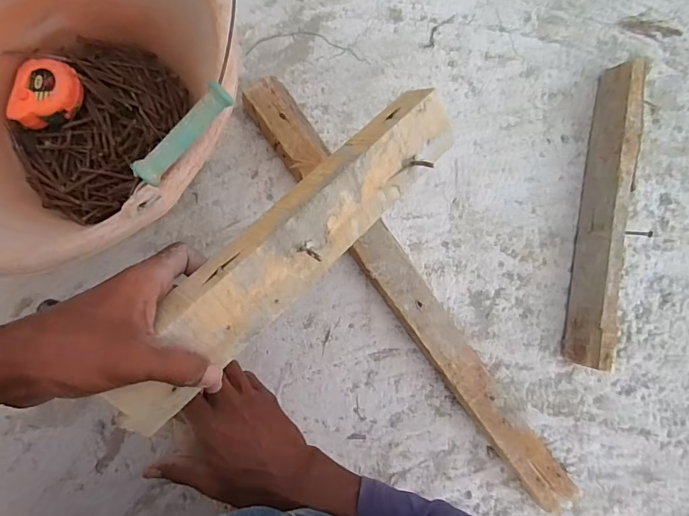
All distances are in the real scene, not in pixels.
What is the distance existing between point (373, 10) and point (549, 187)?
1.014 ft

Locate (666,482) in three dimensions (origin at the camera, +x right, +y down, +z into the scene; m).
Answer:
(0.427, 0.299, 0.609)

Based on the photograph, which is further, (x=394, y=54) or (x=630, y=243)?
(x=630, y=243)

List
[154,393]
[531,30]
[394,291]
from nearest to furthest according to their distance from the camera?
[154,393] < [394,291] < [531,30]

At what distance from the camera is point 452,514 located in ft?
1.248

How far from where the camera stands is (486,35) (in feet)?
1.813

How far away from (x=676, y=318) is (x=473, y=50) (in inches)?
17.64

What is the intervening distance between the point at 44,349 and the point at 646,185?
0.687m

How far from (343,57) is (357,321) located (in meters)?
0.313

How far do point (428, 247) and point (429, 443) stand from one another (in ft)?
0.790

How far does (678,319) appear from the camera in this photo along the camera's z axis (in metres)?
0.616

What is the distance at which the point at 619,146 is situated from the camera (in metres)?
0.538

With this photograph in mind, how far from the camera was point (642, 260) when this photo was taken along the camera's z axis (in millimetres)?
604

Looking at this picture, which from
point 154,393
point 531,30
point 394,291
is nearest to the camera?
point 154,393

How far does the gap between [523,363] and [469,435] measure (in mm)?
115

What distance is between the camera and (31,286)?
469mm

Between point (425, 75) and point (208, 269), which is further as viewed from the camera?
point (425, 75)

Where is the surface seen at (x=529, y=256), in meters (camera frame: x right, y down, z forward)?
(0.236, -0.001, 0.577)

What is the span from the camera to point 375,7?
1.725ft

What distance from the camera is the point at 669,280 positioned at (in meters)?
0.614

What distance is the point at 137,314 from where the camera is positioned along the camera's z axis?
0.273 metres

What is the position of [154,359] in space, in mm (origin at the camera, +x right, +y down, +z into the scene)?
(-113, 60, 256)

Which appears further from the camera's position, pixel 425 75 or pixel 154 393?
pixel 425 75
